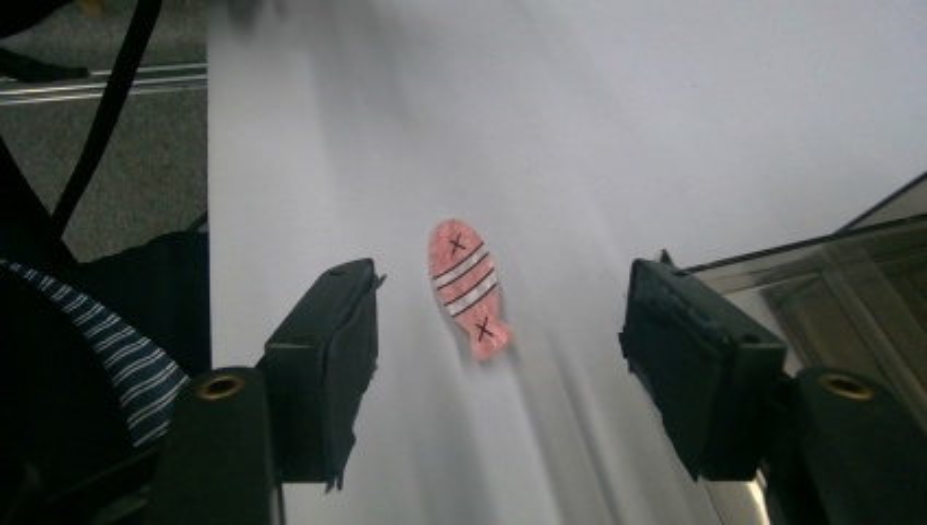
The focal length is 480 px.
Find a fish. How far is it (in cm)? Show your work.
Location: (468, 285)
Opposite edges: (439, 298), (497, 280)
Span in the image = sqrt((497 - 439)^2 + (298 - 280)^2) = 61 px
Actual span ≈ 2.2 cm
Depth = focal length * actual span / span in the image = 480 * 2.2 / 61 = 17.3 cm
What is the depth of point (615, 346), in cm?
17.2
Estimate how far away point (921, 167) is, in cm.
24.0
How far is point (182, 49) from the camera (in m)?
1.11
